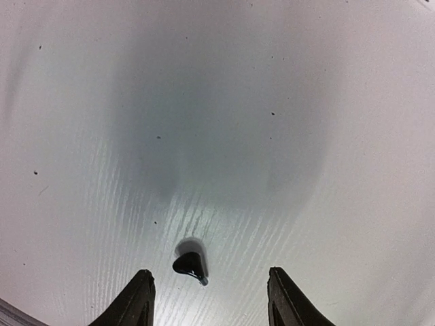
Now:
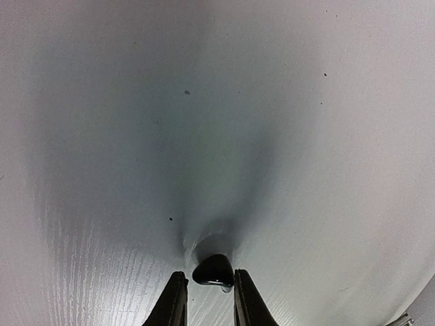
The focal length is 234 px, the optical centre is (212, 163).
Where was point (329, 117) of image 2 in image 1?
[284, 151]
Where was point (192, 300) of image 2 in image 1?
[177, 289]
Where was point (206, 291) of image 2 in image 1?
[187, 281]
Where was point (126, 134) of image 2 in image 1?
[126, 163]
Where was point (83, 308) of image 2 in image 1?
[97, 283]
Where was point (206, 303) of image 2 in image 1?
[190, 293]
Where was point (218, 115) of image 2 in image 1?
[186, 152]
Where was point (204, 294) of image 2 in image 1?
[186, 283]
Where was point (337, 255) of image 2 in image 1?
[312, 271]
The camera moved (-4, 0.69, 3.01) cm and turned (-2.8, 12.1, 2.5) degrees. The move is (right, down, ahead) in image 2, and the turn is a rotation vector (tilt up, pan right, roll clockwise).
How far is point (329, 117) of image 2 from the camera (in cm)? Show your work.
Same point in image 1: (284, 151)
Lens distortion: too large to triangulate
Depth by eye: about 9.3 cm
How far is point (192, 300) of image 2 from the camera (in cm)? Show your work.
Same point in image 1: (177, 289)
Lens distortion: too large to triangulate
Depth by eye: about 11.3 cm
